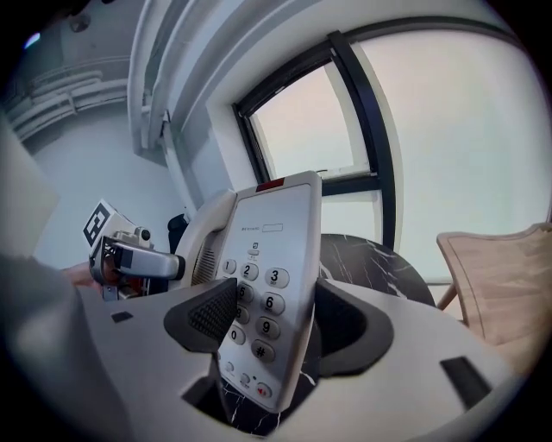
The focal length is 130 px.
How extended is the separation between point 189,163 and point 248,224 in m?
1.697

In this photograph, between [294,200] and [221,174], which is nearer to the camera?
[294,200]

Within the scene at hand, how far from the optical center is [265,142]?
1005 mm

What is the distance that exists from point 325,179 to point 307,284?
2.882ft

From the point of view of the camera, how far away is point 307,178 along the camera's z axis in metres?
0.105

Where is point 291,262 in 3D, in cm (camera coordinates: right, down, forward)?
(1.0, 3.1, 8.8)

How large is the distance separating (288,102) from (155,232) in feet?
6.303

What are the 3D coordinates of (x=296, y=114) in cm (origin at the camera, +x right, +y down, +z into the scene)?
(13.5, -71.7, 75.9)

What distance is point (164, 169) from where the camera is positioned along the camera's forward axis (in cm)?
130.7

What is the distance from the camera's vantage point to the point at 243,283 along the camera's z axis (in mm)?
97

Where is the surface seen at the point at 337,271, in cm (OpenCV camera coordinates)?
(20.3, 17.8, 39.4)

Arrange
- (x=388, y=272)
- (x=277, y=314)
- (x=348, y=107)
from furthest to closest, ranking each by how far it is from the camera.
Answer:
(x=348, y=107)
(x=388, y=272)
(x=277, y=314)

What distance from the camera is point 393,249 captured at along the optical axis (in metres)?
0.660

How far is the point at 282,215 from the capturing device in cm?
10.3

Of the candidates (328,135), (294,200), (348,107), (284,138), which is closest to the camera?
(294,200)

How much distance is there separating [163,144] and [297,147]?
1.411 meters

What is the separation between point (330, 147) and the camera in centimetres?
74.5

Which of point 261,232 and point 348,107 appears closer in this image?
point 261,232

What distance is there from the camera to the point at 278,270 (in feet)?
0.295

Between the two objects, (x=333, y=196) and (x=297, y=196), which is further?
(x=333, y=196)

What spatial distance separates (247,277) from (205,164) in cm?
126.5

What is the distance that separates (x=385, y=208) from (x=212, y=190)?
135.8 centimetres

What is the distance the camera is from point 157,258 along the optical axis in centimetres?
10.2
